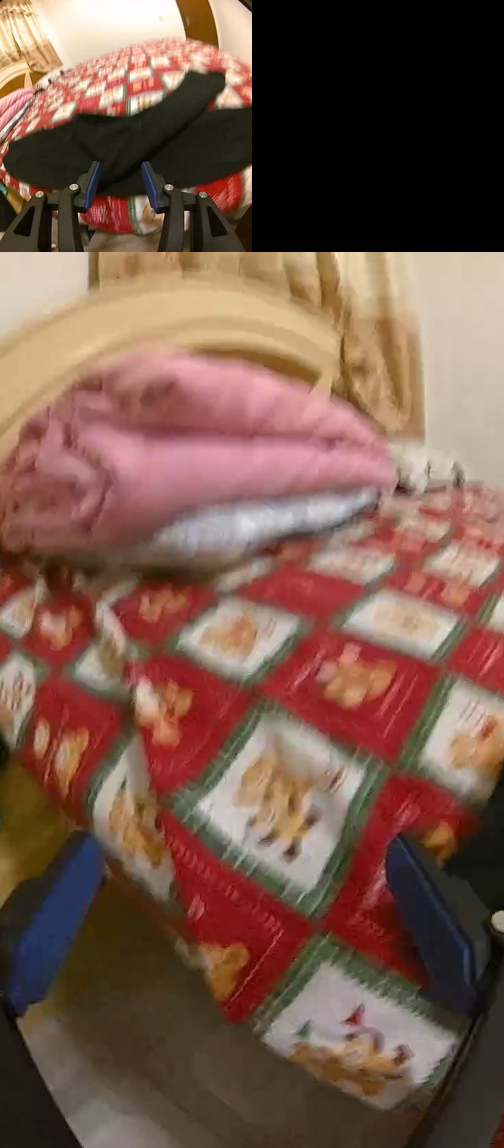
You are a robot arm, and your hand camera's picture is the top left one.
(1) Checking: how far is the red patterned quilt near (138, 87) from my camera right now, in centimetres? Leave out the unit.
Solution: 30.6
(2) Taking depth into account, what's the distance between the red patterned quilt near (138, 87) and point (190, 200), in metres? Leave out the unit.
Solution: 0.288
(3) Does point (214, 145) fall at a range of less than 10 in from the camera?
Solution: Yes.
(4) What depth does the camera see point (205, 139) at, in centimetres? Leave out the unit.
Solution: 15.3
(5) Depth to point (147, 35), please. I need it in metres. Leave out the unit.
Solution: 1.766
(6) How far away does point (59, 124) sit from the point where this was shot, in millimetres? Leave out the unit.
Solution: 303
